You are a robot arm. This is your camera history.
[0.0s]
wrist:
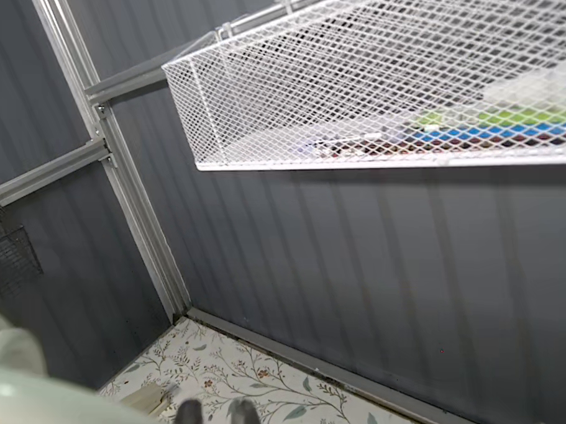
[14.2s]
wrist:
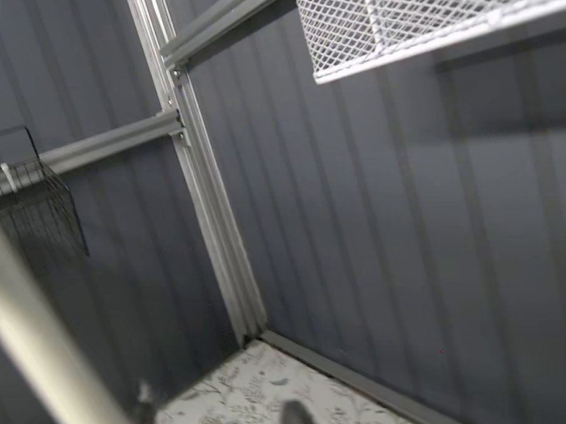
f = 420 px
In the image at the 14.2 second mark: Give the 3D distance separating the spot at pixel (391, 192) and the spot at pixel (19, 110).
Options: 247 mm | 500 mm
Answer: 500 mm
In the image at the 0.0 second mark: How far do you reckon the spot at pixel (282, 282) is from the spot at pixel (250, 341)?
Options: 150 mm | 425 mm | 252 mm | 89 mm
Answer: 150 mm
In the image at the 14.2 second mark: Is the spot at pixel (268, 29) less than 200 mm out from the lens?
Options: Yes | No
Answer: No
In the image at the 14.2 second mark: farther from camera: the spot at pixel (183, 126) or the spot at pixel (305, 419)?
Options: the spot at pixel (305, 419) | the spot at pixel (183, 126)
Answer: the spot at pixel (183, 126)
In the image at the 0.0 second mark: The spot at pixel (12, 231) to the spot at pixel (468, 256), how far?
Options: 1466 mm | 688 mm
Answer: 688 mm
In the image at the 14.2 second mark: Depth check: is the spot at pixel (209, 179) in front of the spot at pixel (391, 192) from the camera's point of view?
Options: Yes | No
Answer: No
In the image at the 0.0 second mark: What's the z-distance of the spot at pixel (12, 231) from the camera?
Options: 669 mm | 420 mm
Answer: 669 mm
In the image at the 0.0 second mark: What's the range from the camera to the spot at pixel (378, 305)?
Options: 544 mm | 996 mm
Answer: 544 mm
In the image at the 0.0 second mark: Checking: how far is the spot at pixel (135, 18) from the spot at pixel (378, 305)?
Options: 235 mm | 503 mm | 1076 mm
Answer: 503 mm
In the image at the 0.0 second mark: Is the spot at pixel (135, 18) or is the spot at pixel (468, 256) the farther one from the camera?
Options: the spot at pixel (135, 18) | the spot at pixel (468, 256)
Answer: the spot at pixel (135, 18)
